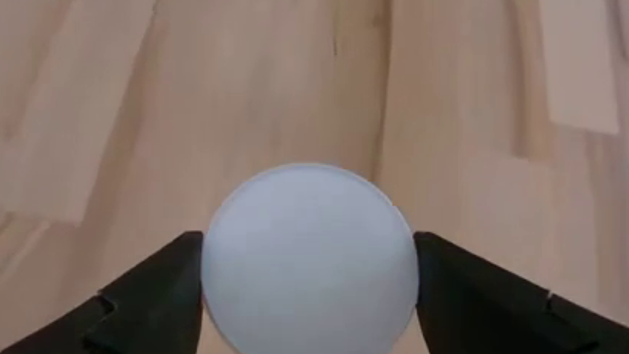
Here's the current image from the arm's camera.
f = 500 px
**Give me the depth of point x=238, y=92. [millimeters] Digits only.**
263

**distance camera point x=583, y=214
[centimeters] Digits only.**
26.9

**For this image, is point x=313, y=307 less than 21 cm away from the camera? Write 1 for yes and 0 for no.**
1

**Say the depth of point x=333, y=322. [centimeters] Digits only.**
9.8

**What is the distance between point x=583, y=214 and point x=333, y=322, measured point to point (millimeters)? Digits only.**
218

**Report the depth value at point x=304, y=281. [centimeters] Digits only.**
9.9

